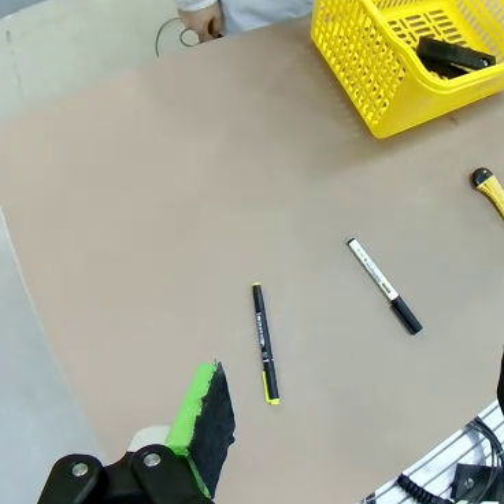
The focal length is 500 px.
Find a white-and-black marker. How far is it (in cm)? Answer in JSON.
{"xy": [397, 303], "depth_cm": 57.7}
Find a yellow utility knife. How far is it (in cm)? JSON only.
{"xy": [485, 181], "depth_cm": 67.0}
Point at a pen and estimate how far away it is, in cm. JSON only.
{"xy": [269, 375], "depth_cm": 51.1}
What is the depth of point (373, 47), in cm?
53.3
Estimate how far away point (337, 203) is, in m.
0.608
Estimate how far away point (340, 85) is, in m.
0.668
